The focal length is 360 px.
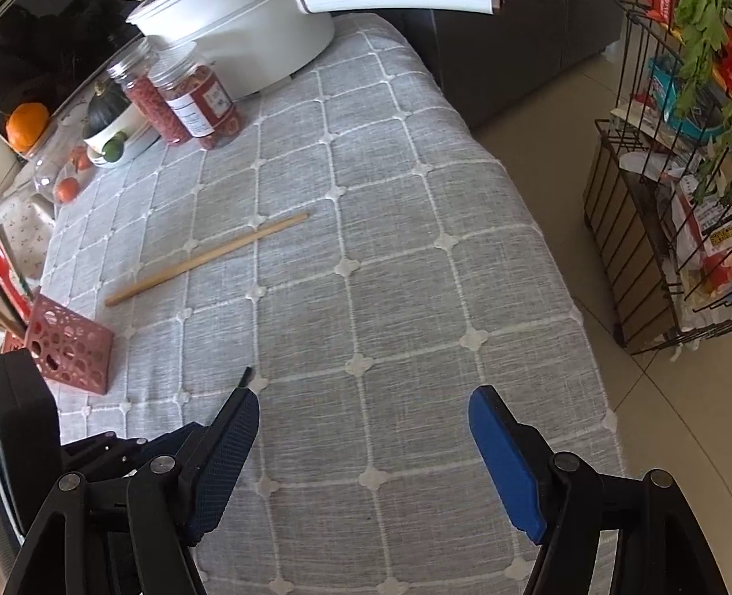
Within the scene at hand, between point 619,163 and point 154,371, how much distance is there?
0.532 metres

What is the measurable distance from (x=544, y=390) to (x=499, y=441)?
0.114 meters

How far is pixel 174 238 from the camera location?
0.308m

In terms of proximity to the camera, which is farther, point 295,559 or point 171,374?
point 171,374

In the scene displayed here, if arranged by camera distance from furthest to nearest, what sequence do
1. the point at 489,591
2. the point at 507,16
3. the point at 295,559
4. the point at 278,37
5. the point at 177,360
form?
1. the point at 507,16
2. the point at 278,37
3. the point at 177,360
4. the point at 295,559
5. the point at 489,591

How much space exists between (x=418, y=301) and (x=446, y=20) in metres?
0.436

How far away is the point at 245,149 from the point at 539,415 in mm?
348

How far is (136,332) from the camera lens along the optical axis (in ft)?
0.909

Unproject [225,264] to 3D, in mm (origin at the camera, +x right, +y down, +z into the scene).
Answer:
(-116, -28, 278)

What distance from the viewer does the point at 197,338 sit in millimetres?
257

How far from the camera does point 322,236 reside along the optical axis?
10.32 inches

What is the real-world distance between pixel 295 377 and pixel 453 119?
0.246 metres

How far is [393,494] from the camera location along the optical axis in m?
0.178

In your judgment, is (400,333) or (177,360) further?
(177,360)

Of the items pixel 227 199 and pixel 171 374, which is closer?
pixel 171 374

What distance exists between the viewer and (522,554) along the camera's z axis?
14.2cm

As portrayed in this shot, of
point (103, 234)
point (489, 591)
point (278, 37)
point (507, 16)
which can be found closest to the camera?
point (489, 591)

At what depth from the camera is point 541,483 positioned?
65 mm

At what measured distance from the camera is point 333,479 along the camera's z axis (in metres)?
0.191

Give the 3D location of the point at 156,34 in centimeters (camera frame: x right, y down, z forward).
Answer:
(-22.7, -28.4, 25.5)

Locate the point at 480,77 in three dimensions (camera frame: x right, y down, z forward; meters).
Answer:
(0.201, -0.386, 0.514)

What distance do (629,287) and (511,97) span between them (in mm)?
467

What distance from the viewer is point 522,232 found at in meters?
0.223
